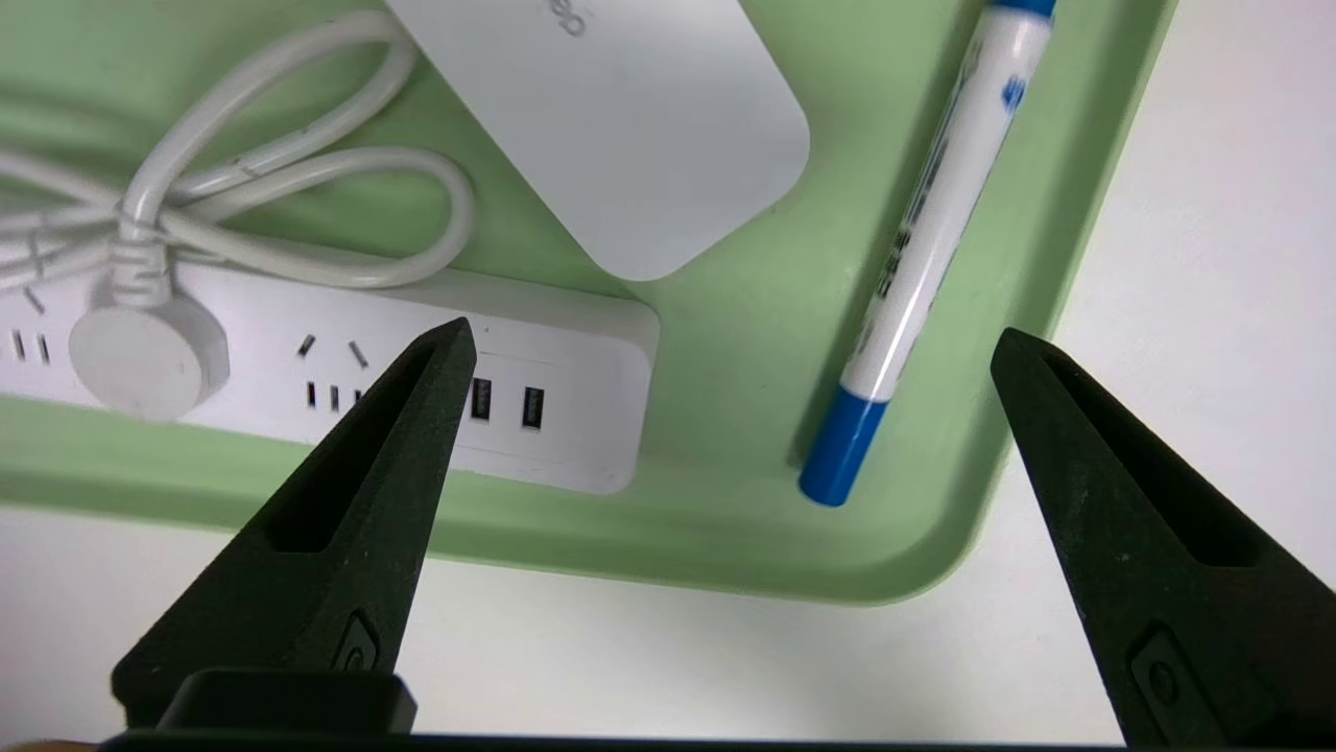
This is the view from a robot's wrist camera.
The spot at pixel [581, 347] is 3.3 centimeters above the table.
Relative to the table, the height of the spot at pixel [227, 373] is 3.6 centimeters.
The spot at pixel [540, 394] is 3.4 centimeters above the table.
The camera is 19.3 centimeters above the table.
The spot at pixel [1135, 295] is 0.0 centimeters above the table.
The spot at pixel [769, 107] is 2.5 centimeters above the table.
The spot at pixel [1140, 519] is 12.8 centimeters above the table.
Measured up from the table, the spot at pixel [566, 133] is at 2.9 centimeters.
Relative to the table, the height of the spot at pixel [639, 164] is 2.7 centimeters.
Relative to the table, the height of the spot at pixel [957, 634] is 0.0 centimeters.
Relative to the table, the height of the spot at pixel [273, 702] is 15.6 centimeters.
